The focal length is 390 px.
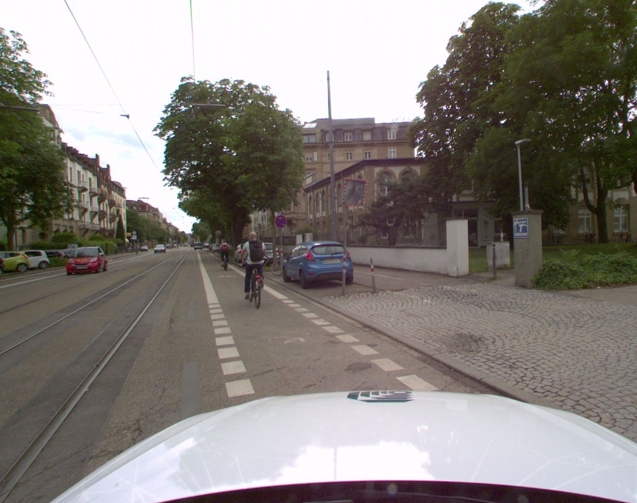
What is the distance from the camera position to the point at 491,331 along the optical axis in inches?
240

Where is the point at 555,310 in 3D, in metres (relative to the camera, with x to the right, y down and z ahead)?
(4.44, 1.10, 6.82)

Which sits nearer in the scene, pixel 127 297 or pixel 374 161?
pixel 127 297

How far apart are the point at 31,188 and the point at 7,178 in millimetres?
3341

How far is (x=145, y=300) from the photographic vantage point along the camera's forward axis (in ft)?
37.7

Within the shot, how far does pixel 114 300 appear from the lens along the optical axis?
1150 centimetres

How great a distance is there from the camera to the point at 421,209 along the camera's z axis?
25379 mm

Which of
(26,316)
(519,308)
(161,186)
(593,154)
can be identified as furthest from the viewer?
(161,186)

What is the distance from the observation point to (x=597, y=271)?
9.09m

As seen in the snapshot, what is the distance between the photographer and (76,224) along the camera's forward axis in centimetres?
7240

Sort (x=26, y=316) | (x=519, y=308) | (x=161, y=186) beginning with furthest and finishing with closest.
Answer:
(x=161, y=186)
(x=26, y=316)
(x=519, y=308)

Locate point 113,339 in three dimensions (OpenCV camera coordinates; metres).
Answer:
(-3.12, 1.35, 6.75)

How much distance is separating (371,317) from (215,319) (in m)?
2.97

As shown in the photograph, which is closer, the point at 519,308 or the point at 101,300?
the point at 519,308

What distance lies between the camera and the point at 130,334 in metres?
7.01

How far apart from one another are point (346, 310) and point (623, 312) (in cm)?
522

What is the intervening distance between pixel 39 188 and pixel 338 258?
31207 millimetres

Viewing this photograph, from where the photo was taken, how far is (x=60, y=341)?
270 inches

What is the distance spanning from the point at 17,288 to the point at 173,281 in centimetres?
570

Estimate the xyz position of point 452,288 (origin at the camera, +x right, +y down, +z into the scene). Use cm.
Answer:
(363, 98, 1018)

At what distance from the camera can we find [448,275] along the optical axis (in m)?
12.6

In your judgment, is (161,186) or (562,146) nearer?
(562,146)

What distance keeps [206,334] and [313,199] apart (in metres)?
43.7
